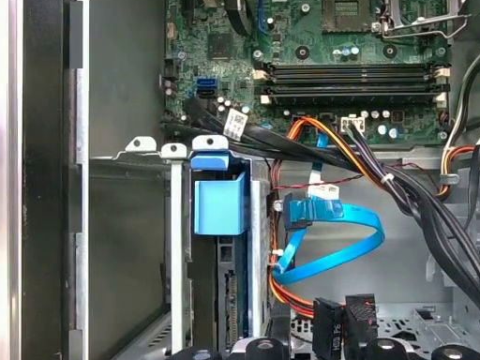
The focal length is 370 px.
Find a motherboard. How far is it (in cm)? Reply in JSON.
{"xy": [277, 39], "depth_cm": 31.6}
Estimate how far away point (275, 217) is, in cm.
26.0
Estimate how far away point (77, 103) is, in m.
0.170
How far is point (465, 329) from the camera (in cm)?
29.0
